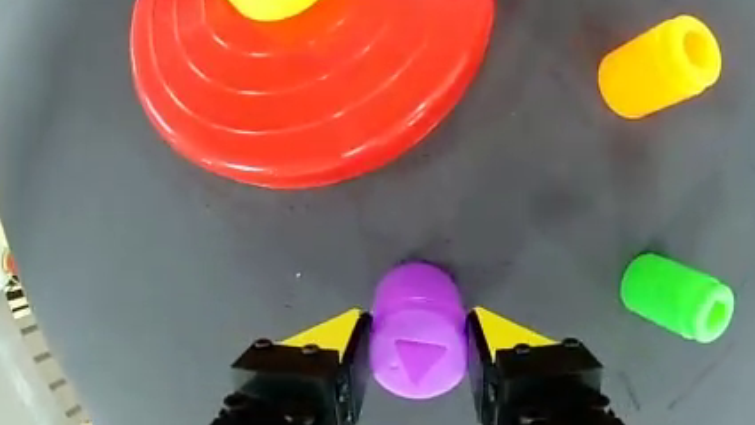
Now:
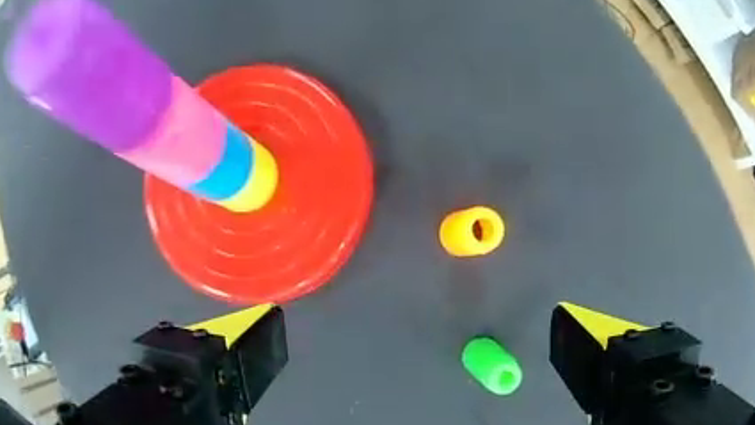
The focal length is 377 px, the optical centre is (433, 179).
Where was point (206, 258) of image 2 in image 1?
[207, 104]
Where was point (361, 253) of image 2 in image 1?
[476, 99]
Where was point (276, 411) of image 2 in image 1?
hidden
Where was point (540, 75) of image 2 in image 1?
out of view
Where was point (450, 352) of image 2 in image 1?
[604, 275]
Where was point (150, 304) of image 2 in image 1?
[129, 199]
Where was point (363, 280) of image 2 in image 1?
[478, 144]
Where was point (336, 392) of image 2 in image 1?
hidden
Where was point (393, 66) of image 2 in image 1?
out of view
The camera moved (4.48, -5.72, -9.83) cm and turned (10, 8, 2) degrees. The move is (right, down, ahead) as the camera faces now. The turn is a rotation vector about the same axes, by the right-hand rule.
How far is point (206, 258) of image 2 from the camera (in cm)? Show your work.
Match in image 1: (207, 104)
Lens distortion: too large to triangulate
Depth by eye: about 21.2 cm
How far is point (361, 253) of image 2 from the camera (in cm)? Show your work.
Match in image 1: (476, 99)
Lens distortion: small
Without the rotation = (476, 99) rotated by (-10, -8, -2) degrees = (421, 166)
Parallax in y = 166 - 253 = -87 px
Pixels from centre = 166 - 179 = -13 px
Depth = (focal length * move down - pixels from centre * move ahead) / parallax = (377 * (-5.72) - (-13) * (-9.83)) / (-87) = (-2156.44 - 127.79) / (-87) = -2284.23 / (-87) = 26.3 cm
